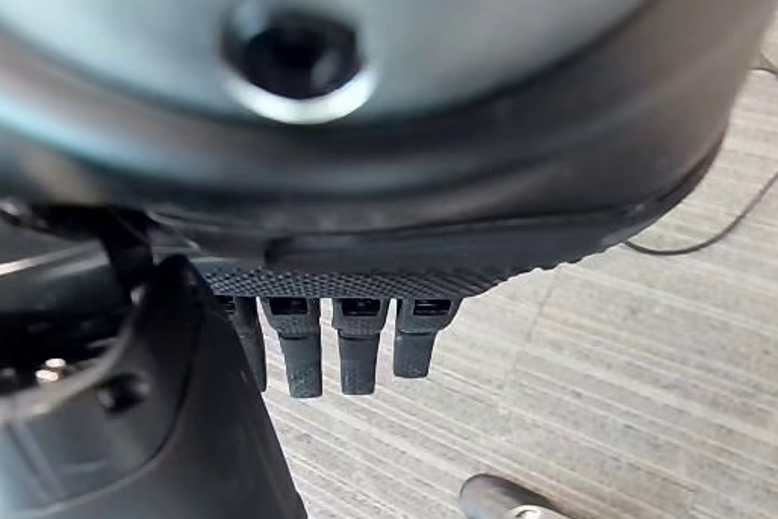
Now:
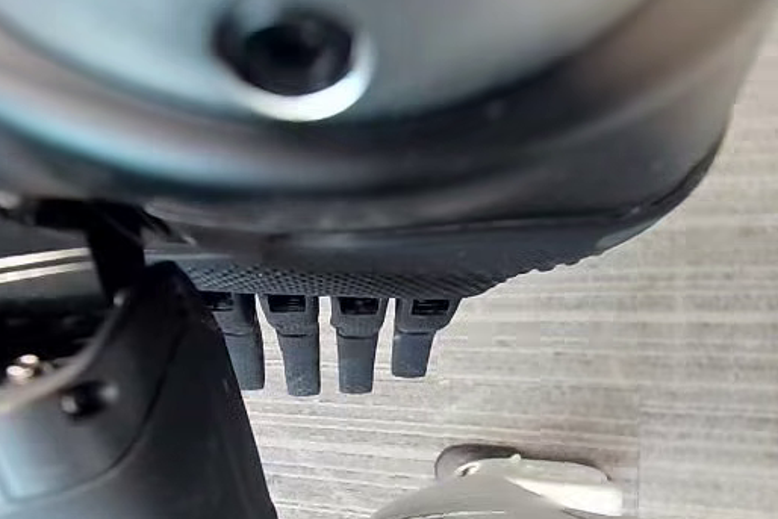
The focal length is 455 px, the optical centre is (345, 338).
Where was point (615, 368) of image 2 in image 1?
[681, 462]
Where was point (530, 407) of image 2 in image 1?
[578, 467]
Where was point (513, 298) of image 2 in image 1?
[604, 356]
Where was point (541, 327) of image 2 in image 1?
[620, 394]
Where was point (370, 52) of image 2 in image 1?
moved
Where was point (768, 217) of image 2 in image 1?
out of view
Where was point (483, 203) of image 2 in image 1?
on the gripper
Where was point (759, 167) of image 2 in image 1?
out of view
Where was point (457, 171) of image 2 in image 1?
on the gripper
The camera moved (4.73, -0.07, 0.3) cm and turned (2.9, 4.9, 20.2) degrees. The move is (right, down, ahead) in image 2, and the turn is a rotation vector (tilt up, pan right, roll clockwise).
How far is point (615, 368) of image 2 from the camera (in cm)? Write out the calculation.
Match in image 1: (681, 462)
Lens distortion: small
Without the rotation = (681, 462) rotated by (-2.9, -4.9, -20.2) degrees = (652, 367)
Parallax in x = 652 − 615 = 37 px
Pixels from centre = 652 − 345 = 307 px
Depth = (focal length × move right − pixels from centre × move ahead) / parallax = (455 × 4.73 − 307 × 0.3) / 37 = (2152.15 − 92.1) / 37 = 2060.05 / 37 = 55.7 cm
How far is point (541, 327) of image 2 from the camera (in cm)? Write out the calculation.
Match in image 1: (620, 394)
Lens distortion: small
Without the rotation = (620, 394) rotated by (-2.9, -4.9, -20.2) degrees = (577, 326)
Parallax in x = 577 − 541 = 36 px
Pixels from centre = 577 − 345 = 232 px
Depth = (focal length × move right − pixels from centre × move ahead) / parallax = (455 × 4.73 − 232 × 0.3) / 36 = (2152.15 − 69.6) / 36 = 2082.55 / 36 = 57.8 cm
